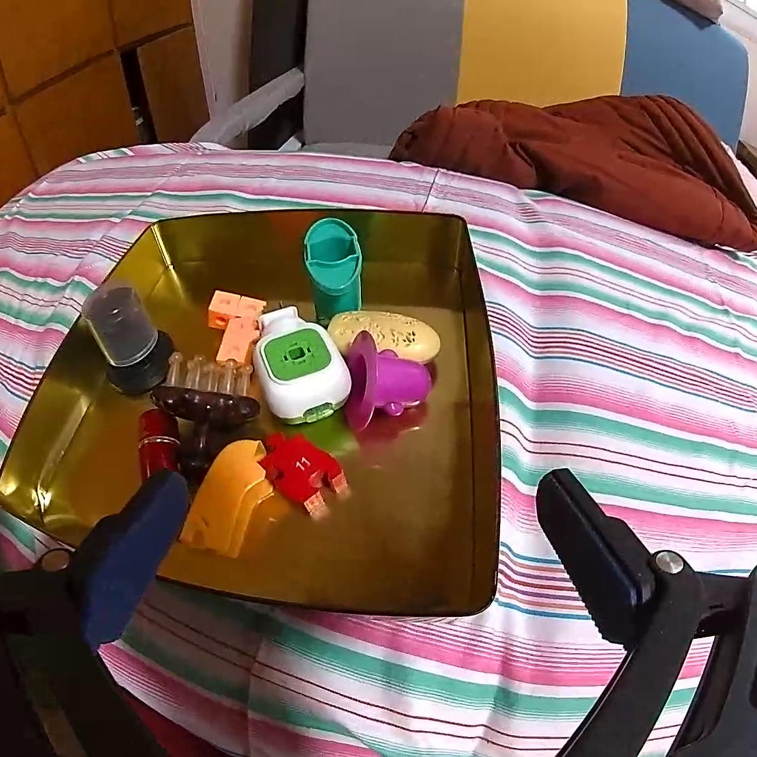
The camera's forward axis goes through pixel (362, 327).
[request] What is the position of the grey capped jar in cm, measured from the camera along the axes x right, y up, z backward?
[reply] (-15.4, 0.7, -23.9)
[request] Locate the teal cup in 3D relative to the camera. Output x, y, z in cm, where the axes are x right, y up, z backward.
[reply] (-1.7, 4.7, -26.0)
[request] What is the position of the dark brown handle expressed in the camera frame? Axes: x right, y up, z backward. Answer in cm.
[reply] (-7.9, -3.1, -20.0)
